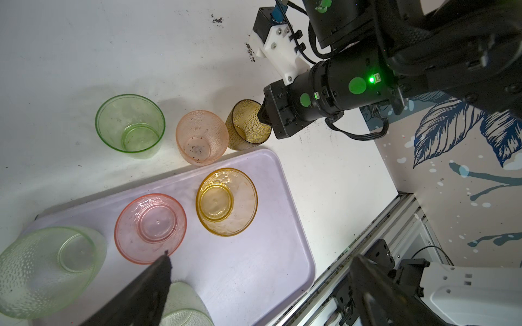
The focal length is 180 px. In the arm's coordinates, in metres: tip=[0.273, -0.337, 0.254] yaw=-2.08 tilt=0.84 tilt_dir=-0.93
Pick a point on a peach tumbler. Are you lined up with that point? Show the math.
Peach tumbler: at (202, 136)
Going straight down, the gripper lands at: (197, 231)
Gap right in the image: about -0.007 m (as if seen from straight overhead; perspective puts the point's pixel right of the landing spot)
Gap up in the image: about 0.153 m
Image right, in the arm's axes = (cos(yaw), sin(yaw)) = (cos(-2.08), sin(-2.08)) = (-0.487, -0.873)
Image up, in the arm's axes = (-sin(yaw), cos(yaw)) = (0.873, -0.487)
Move = gap right * image right + gap up * image up = -0.007 * (-0.487, -0.873) + 0.153 * (0.873, -0.487) = (0.137, -0.068) m
Goal = tip + move = (0.273, -0.337) + (0.137, -0.068) = (0.410, -0.405) m
Length of the move = sqrt(0.137^2 + (-0.068)^2) = 0.153 m
Lined up (within 0.02 m)? 0.153 >= 0.02, so no
